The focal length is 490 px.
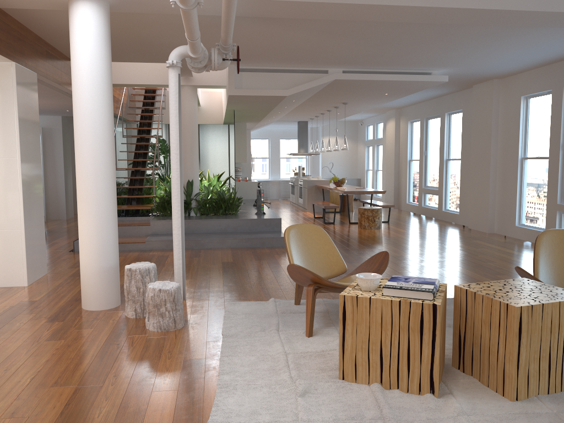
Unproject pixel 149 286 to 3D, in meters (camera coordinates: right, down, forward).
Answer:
(-1.01, 0.57, 3.72)

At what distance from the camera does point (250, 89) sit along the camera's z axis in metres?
7.23

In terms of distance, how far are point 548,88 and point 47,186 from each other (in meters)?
10.1

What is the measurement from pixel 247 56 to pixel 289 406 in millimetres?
5165

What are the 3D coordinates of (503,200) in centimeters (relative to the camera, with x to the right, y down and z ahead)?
(385, -19, 849)

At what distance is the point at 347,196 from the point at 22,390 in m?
8.01

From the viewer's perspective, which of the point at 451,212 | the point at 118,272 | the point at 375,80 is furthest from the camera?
the point at 451,212

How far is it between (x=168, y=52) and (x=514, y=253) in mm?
5444

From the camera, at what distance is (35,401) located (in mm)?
2611

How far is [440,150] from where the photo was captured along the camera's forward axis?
10.8 metres

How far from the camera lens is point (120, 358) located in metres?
3.18

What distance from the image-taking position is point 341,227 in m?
9.59

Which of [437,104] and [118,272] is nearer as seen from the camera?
[118,272]

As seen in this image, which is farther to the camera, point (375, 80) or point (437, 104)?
point (437, 104)

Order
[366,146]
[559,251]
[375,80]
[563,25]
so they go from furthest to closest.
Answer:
[366,146] → [375,80] → [563,25] → [559,251]

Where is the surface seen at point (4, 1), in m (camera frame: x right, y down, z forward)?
(-2.34, -1.77, 4.12)

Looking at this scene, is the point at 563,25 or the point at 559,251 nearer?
the point at 559,251

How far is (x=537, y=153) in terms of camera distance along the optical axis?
7.76 metres

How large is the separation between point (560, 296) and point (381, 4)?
2.81 m

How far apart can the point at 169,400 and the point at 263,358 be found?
28.6 inches

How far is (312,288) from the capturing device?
11.8ft

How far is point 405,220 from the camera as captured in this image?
1074 cm

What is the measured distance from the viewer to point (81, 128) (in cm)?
408
